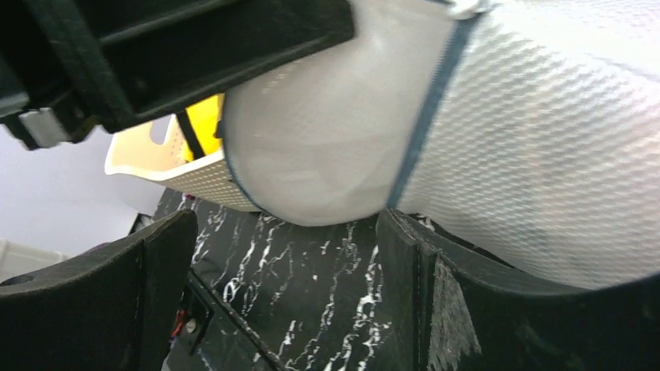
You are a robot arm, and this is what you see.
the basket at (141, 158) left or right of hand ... left
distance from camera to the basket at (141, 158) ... 18.2 inches
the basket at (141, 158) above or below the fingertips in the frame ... above
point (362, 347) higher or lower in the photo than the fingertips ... lower
